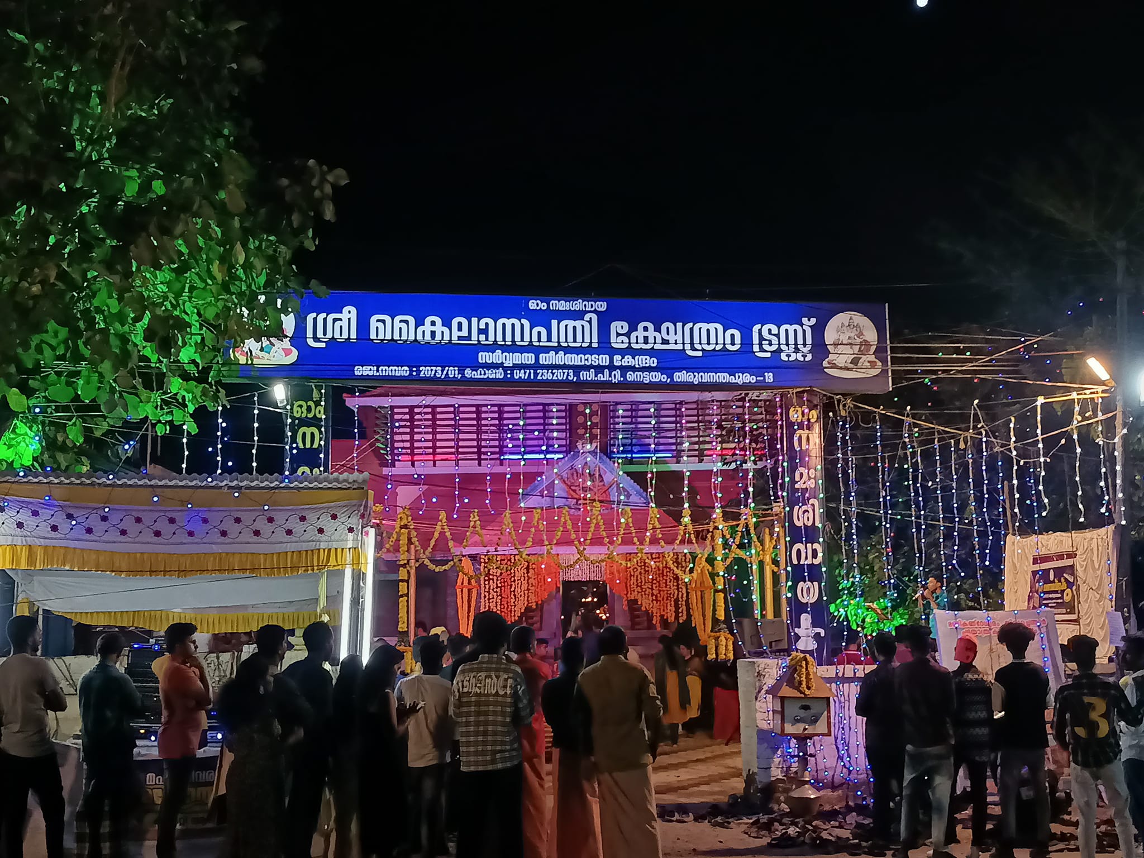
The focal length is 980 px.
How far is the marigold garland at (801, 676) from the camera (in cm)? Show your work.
Edges: (801, 652), (804, 695)
Real size ≈ 35.6 cm
Size in the image = √((804 − 801)² + (695 − 652)²) = 43 px
Distance from the camera = focal length × real size / size in the image = 980 × 35.6 / 43 = 811.3 cm
